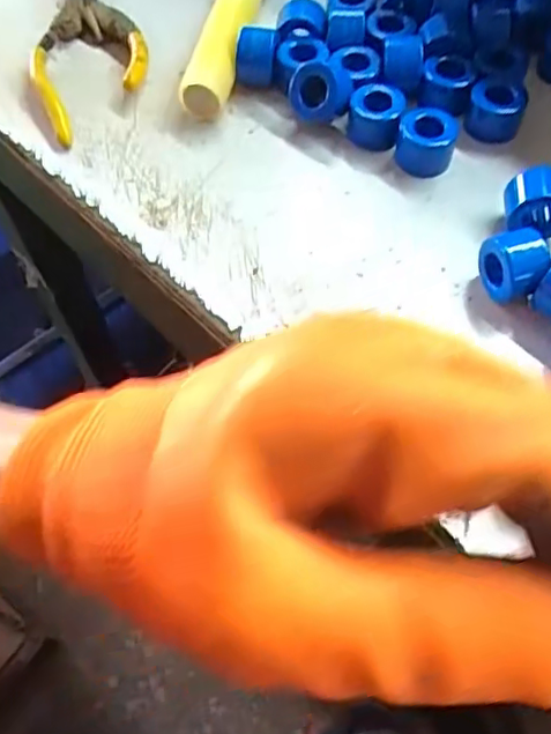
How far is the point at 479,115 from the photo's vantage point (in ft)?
1.142

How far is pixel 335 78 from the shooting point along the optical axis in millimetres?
347

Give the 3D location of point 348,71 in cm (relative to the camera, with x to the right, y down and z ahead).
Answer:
(3.8, -15.3, 36.1)

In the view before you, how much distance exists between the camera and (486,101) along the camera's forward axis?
34.5cm

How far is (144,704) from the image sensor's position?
88.5 cm

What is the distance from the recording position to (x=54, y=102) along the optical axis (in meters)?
0.364

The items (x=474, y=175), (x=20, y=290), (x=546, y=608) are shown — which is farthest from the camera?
(x=20, y=290)

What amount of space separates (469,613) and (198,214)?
9.56 inches

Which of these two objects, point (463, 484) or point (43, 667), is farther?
point (43, 667)

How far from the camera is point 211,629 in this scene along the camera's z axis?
0.451 ft

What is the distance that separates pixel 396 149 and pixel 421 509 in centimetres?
24.8

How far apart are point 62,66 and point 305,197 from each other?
185 millimetres

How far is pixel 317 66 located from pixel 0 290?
809 mm

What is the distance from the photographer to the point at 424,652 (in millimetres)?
126

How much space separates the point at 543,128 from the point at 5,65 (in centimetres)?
30.2

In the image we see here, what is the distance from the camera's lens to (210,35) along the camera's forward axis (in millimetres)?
354

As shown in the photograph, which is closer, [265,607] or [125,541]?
[265,607]

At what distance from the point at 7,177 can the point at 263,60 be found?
165 millimetres

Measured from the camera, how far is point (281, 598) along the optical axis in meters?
0.131

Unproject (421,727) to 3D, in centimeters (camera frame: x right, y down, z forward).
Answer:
(17.2, 42.5, 79.2)

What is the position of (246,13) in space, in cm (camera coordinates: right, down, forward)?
(-1.6, -19.4, 38.4)

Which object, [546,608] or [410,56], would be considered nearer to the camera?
[546,608]

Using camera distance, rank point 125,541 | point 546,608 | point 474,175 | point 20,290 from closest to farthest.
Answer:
point 546,608 → point 125,541 → point 474,175 → point 20,290
